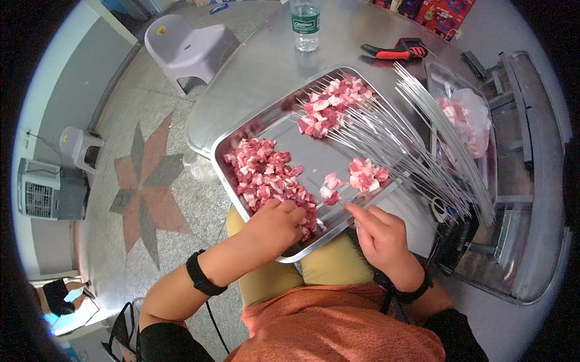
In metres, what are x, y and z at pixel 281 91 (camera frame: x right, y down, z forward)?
(-0.028, -0.211, 0.376)

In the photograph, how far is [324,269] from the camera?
37.8 centimetres

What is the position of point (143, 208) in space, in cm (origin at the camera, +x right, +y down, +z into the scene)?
(-105.7, 16.1, 97.3)

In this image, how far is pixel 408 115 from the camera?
375 millimetres

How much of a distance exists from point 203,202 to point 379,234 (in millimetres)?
910

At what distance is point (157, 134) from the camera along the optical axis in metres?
1.014

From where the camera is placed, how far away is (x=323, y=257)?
0.375 m

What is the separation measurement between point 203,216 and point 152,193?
18.94 inches

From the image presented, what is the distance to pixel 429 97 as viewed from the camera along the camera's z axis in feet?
0.955

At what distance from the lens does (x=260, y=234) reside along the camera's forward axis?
0.225m

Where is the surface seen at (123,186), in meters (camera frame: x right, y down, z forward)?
(-1.432, 0.008, 1.052)

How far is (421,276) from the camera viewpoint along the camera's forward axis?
0.213m

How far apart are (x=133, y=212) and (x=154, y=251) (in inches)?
14.45

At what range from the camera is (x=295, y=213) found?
272mm

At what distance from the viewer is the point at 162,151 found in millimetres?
981

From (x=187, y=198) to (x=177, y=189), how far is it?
0.305 feet
